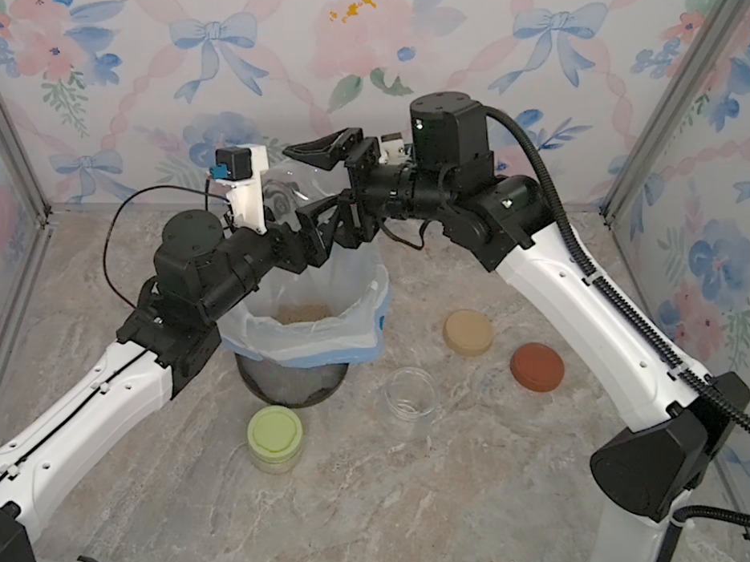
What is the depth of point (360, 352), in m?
0.77
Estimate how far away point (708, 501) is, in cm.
86.8
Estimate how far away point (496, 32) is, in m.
0.98
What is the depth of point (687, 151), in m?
1.05
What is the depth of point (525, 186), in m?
0.55
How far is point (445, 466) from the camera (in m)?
0.90
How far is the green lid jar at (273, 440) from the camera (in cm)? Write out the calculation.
Endpoints: (273, 405), (273, 475)
Actual size ≈ 10.1 cm
Size in the image = 475 − 405 = 70 px
Focal length ≈ 600 px
Distance = focal length × actual size ÷ size in the image = 600 × 10.1 ÷ 70 = 86.6 cm
